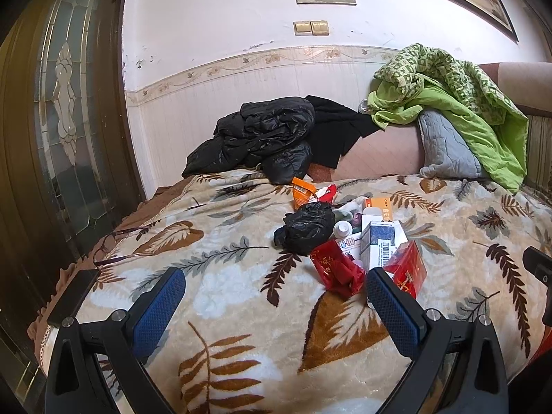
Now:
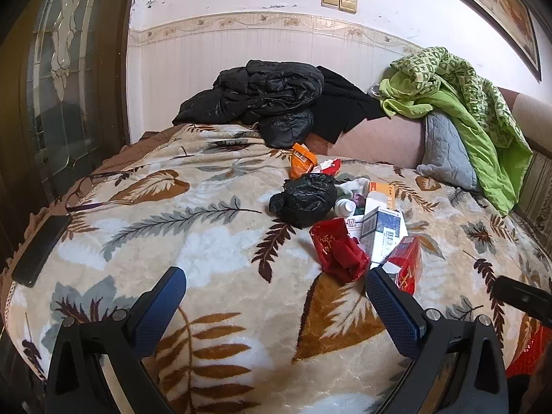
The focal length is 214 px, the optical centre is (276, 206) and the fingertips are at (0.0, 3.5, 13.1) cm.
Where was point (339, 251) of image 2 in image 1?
[337, 270]
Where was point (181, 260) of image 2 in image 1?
[199, 296]
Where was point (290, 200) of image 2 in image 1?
[290, 232]
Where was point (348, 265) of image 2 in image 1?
[346, 281]
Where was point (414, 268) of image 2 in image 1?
[415, 272]
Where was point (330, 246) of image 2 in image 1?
[330, 267]
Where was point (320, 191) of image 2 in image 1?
[317, 218]
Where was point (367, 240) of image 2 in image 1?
[365, 255]
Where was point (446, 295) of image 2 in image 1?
[456, 291]
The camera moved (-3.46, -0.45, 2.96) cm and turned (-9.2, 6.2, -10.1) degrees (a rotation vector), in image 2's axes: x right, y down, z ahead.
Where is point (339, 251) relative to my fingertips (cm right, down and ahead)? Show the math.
In image 1: (337, 270)
Lens distortion: small
Without the rotation = (337, 270) rotated by (9.2, -6.2, 10.1) degrees = (303, 240)
Shift in x = 303 - 339 = -36 px
Pixels from centre = 303 - 276 = 27 px
Depth = (focal length * move right - pixels from centre * move ahead) / shift = (214 * (-3.46) - 27 * 2.96) / (-36) = (-740.44 - 79.92) / (-36) = -820.36 / (-36) = 22.8 cm
Right of the camera: about 7.0 cm
Down from the camera: about 5.1 cm
From the fingertips = (right, down, depth) - fingertips = (7.0, 5.1, 22.8) - (0.0, 3.5, 13.1) = (7.0, 1.6, 9.7) cm
Between the fingers? no
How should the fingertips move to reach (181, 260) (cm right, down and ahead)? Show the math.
In image 1: (199, 296)
Lens distortion: too large to triangulate
Depth: about 22.0 cm
Right of the camera: about -10.8 cm
Down from the camera: about 6.1 cm
From the fingertips = (right, down, depth) - fingertips = (-10.8, 6.1, 22.0) - (0.0, 3.5, 13.1) = (-10.8, 2.6, 8.9) cm
Between the fingers? no
